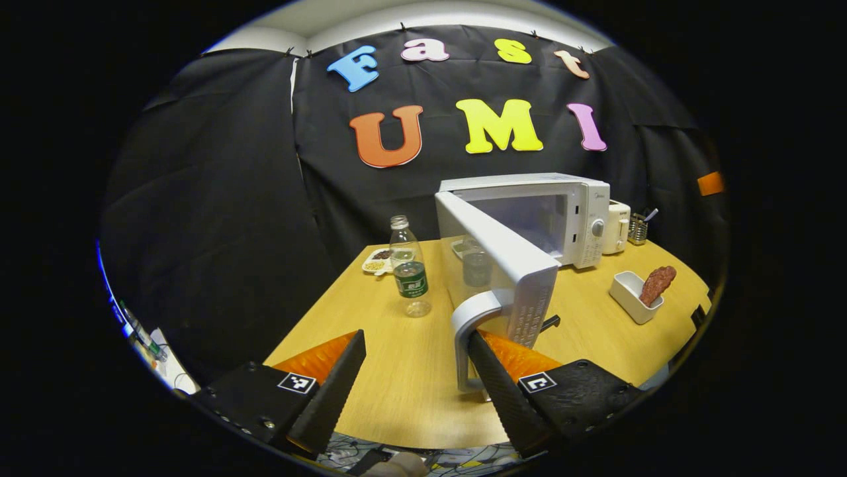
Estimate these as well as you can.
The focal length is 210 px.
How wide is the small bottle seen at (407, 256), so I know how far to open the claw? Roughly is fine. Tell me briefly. Approximately 0.05 m.
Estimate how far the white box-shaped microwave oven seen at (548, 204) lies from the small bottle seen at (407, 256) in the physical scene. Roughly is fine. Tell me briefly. It comes to 0.39 m.
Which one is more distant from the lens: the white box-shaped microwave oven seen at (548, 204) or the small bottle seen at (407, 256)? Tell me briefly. That would be the white box-shaped microwave oven.
